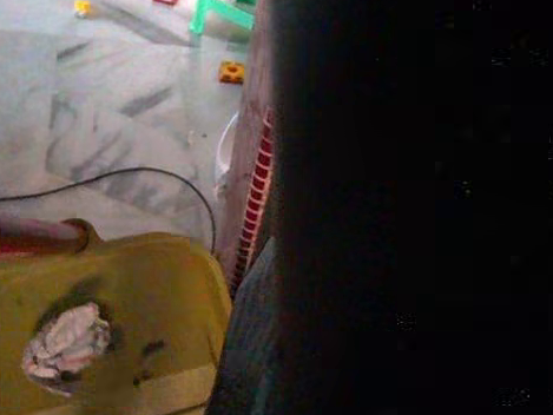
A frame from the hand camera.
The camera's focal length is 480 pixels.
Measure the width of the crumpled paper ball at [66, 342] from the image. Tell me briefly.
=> 7.3 cm
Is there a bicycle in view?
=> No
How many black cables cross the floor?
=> One
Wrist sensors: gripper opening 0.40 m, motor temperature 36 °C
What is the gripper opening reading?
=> The gripper opening reads 0.40 m.
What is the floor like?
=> Pale, marble-like with grey streaks
